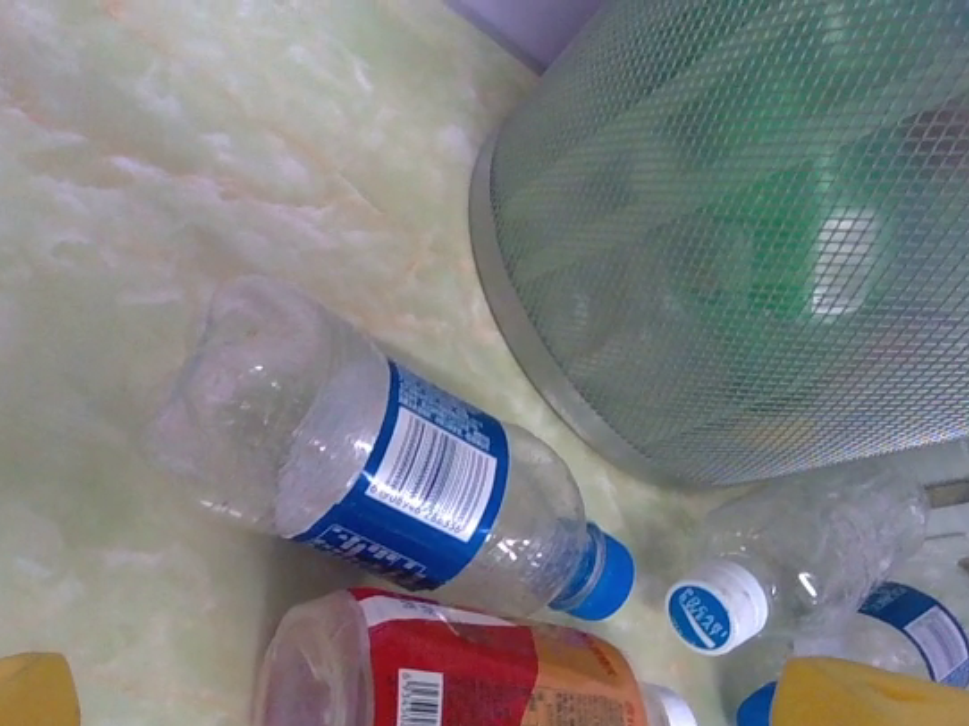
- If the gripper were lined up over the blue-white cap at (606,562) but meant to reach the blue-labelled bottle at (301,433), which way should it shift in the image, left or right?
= left
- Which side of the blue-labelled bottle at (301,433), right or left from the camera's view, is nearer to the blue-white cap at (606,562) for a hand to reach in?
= right
